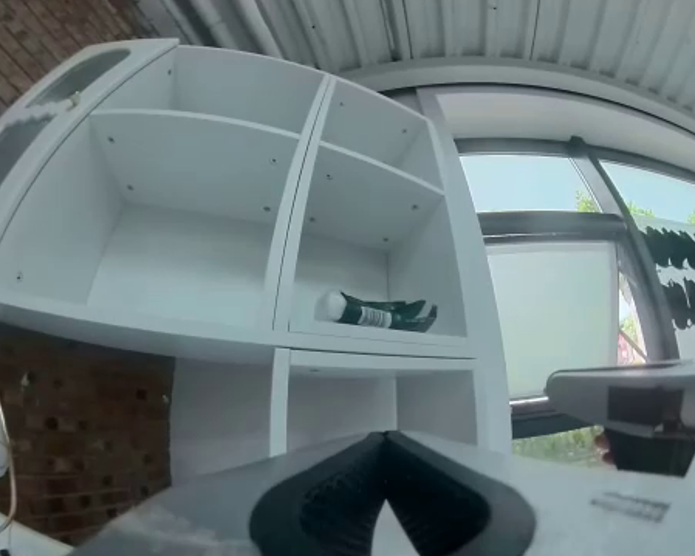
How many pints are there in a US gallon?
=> 8 pints
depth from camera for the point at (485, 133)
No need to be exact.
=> 47 inches
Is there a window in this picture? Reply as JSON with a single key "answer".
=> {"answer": "yes"}
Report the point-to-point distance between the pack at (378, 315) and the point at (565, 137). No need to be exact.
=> 70 inches
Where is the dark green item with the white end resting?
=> On a white shelf
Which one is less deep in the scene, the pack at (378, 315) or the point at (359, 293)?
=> the pack at (378, 315)
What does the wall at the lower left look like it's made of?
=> It looks like it is made of brick.
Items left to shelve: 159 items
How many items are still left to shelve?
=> There are 159 items left to shelve.
